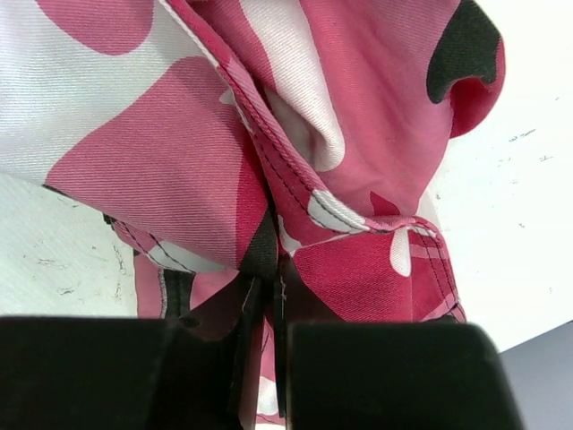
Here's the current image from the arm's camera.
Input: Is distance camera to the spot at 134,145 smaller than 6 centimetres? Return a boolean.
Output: false
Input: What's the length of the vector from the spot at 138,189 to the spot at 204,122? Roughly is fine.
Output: approximately 3 centimetres
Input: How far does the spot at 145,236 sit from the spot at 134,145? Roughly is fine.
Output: approximately 3 centimetres
